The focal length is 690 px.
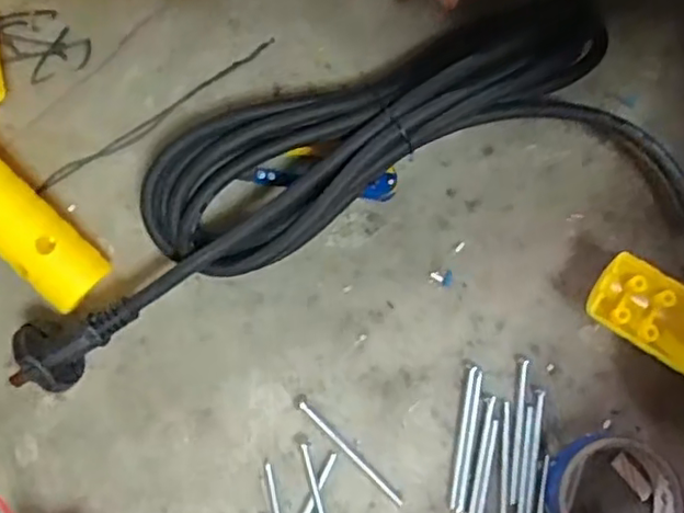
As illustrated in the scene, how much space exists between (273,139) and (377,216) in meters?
0.062

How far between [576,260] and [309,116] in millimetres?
140

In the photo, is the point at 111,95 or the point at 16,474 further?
the point at 111,95

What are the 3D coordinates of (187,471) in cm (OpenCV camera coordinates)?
(-6.8, 9.6, 30.8)

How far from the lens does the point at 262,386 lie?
1.035 feet

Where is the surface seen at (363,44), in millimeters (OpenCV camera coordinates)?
(11, -108, 349)

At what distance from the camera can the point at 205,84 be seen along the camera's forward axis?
1.139 feet

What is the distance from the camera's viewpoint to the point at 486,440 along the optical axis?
30.0cm

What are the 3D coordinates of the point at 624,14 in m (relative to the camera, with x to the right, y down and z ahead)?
(0.142, -0.122, 0.342)

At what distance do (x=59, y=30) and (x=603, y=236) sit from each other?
291 millimetres

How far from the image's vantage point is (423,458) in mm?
302

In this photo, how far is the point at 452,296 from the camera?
0.318 metres

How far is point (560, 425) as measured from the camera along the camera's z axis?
0.303 m

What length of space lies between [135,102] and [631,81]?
0.811 ft

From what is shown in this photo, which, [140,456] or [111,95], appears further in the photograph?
[111,95]

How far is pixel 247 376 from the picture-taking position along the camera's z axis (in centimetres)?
31.7

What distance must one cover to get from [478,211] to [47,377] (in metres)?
0.204

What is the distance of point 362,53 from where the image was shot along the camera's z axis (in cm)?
34.7

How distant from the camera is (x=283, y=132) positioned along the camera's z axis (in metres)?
0.304

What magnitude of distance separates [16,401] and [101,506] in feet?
0.205
